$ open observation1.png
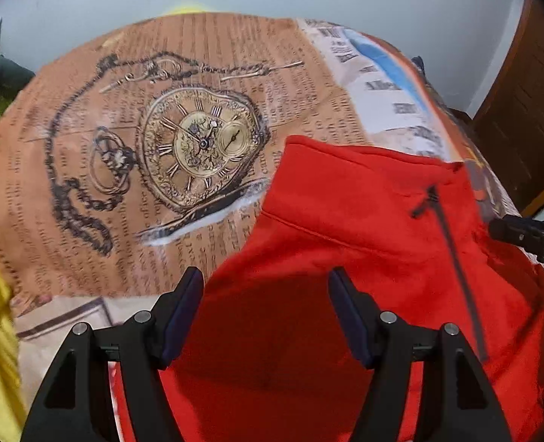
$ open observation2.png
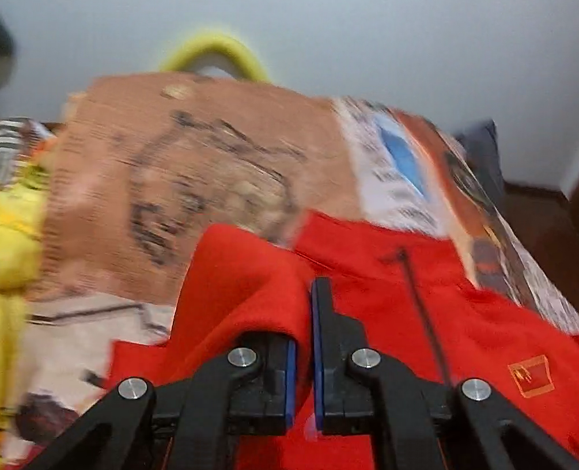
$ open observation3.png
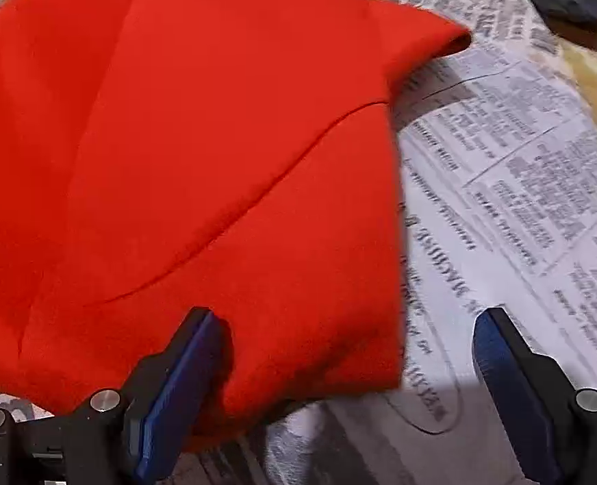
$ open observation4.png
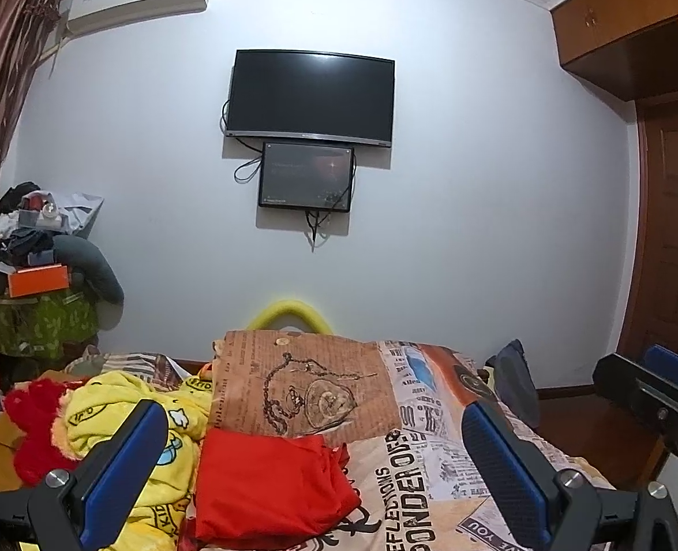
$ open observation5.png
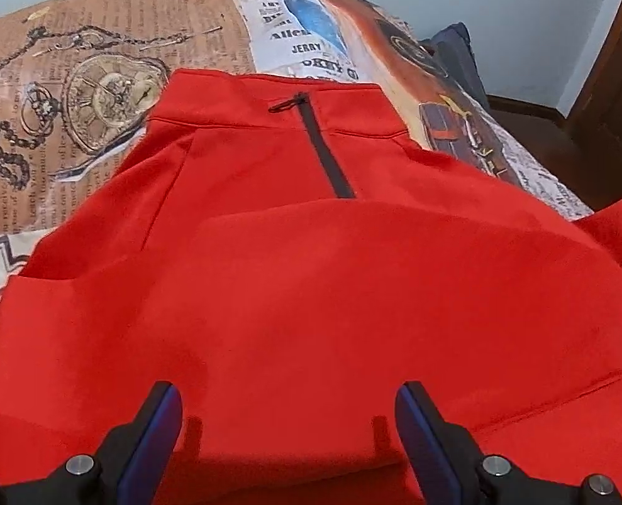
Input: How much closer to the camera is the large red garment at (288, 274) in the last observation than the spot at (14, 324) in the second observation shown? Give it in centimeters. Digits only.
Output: 8.1
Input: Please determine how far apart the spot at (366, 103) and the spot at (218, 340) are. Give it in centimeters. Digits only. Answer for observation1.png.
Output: 23.7
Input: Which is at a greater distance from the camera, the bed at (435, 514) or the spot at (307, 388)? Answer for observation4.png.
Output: spot at (307, 388)
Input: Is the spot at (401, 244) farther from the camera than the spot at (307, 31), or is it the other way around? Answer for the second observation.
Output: spot at (307, 31)
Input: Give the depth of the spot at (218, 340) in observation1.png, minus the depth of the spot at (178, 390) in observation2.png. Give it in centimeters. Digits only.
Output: 6.2
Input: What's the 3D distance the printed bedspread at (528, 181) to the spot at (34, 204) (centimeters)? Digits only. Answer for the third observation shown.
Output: 19.3
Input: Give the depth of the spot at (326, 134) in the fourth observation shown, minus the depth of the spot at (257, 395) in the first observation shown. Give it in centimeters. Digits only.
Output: 131.8
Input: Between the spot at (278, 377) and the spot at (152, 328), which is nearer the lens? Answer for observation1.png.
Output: spot at (152, 328)
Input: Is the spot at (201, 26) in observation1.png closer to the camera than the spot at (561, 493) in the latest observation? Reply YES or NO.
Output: NO
